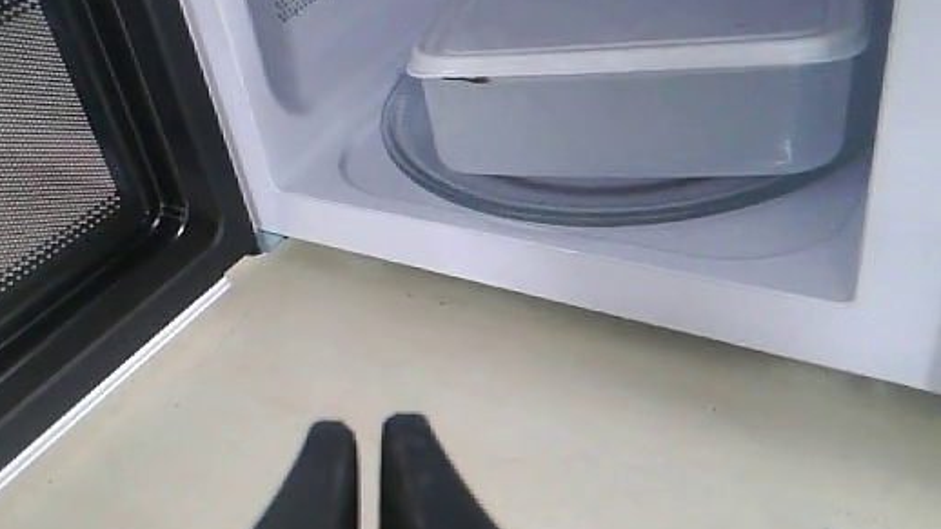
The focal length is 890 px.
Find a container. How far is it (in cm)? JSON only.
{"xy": [640, 51], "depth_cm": 35.5}
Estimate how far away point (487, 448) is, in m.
0.373
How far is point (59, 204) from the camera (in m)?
0.416
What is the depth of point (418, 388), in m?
0.410
